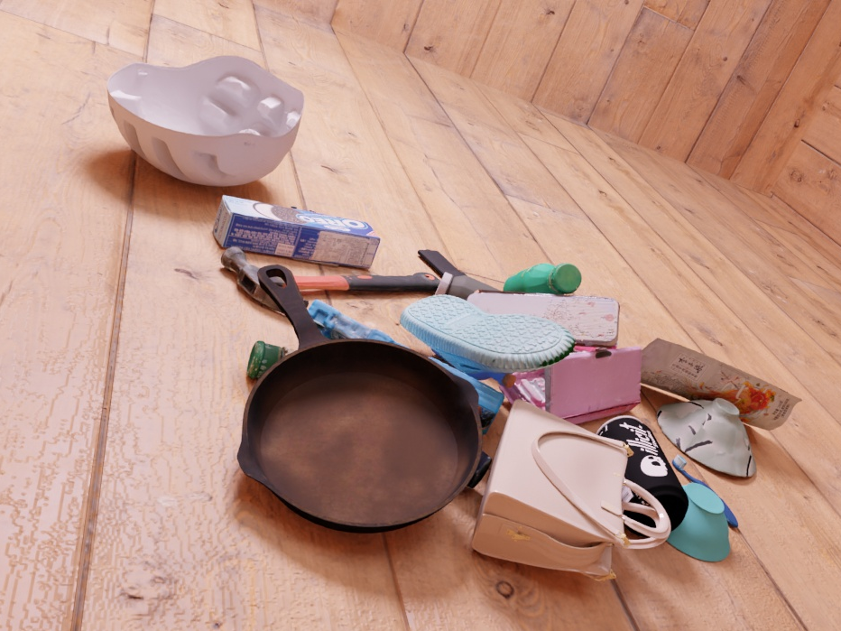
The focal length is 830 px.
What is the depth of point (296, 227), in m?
1.16
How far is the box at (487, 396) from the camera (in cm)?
100.8
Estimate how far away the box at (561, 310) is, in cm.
118.0
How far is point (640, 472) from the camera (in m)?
0.96
